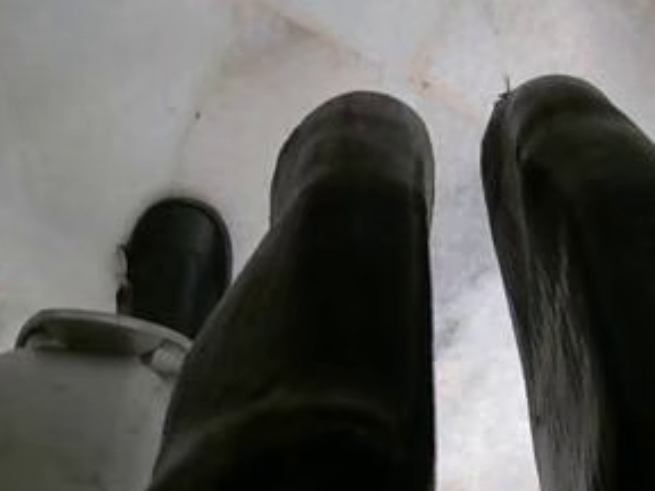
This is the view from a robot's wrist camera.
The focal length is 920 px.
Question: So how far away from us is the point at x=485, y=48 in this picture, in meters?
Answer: 0.65 meters

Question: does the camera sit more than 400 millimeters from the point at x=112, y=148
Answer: Yes

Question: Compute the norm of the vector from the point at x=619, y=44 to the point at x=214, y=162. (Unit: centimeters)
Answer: 30 centimeters

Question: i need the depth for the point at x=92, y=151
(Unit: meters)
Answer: 0.65 meters

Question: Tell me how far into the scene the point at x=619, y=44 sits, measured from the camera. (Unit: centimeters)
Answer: 65 centimeters

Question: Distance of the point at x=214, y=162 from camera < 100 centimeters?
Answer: Yes

